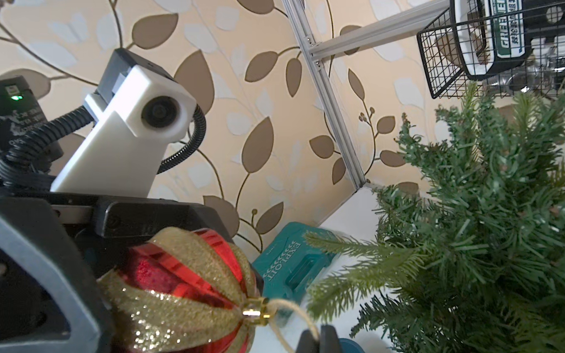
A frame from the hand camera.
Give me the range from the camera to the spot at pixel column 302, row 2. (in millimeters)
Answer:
748 mm.
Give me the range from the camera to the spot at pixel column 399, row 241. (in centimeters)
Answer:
22.7 cm.
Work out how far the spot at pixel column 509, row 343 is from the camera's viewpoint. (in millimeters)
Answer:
162 mm.
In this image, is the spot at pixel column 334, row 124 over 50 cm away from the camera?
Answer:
Yes.
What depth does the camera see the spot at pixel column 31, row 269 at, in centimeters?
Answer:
12.8 cm.
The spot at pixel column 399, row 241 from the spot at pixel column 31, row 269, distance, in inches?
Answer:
9.0 in.
